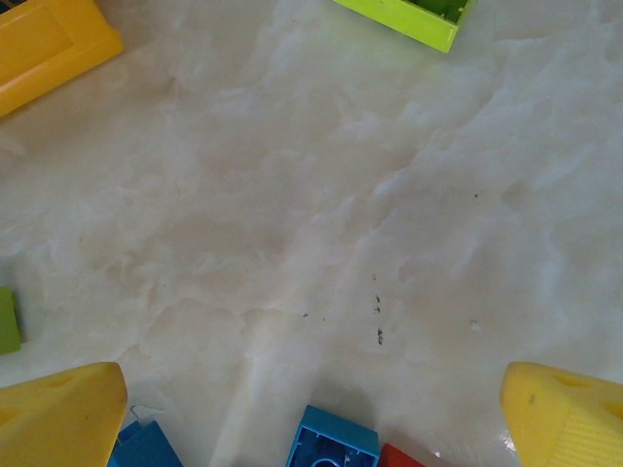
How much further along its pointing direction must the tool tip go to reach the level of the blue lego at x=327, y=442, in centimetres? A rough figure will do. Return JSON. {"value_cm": 3}
